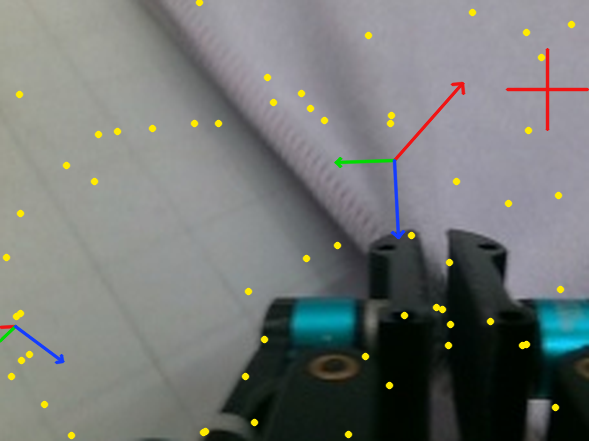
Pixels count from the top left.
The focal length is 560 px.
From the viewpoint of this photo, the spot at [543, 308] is seventy-eight millimetres away.
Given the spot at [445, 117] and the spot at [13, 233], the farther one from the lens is the spot at [445, 117].
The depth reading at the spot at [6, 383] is one hundred five millimetres.
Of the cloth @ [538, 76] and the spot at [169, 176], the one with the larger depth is the cloth @ [538, 76].
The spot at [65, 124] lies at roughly one hundred forty-one millimetres from the camera.
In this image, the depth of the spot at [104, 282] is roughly one hundred twenty millimetres.
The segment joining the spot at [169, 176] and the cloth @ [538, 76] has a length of one hundred twenty-six millimetres.
